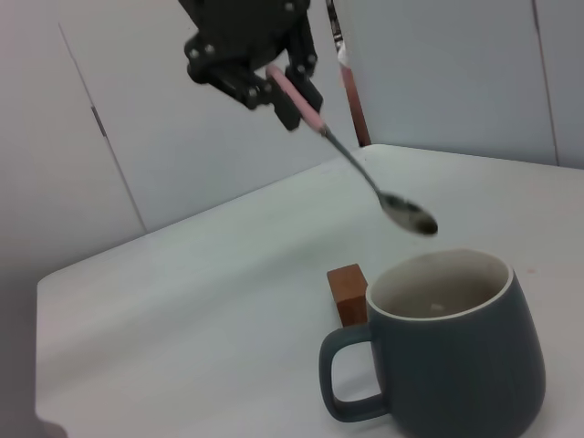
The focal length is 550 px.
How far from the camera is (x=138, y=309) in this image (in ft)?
2.020

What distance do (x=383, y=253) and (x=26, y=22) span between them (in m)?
0.569

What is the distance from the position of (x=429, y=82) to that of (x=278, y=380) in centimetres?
54.8

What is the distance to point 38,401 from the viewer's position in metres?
0.491

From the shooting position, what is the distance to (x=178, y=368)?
1.571ft

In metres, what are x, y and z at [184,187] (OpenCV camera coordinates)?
(-0.183, -0.053, 0.887)

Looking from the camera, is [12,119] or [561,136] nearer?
[561,136]

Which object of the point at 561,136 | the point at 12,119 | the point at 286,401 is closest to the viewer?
the point at 286,401

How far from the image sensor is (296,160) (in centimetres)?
96.2

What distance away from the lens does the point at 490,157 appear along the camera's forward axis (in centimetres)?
76.2

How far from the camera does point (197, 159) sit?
34.91 inches

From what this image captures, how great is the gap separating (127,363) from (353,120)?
642mm

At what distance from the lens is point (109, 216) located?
84.7cm

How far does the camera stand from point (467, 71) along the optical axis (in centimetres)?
73.6

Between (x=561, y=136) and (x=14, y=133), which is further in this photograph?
(x=14, y=133)

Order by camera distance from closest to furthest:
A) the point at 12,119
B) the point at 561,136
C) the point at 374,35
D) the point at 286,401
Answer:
the point at 286,401
the point at 561,136
the point at 12,119
the point at 374,35

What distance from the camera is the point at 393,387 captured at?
0.319 meters

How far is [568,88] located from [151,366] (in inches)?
20.50

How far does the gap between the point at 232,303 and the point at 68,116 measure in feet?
1.364

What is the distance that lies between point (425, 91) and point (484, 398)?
61.1 cm

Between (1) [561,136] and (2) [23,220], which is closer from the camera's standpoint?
(1) [561,136]

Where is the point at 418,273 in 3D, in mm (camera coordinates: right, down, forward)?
(76, 34, 352)

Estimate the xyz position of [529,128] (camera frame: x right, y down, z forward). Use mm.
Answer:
(283, -113, 682)
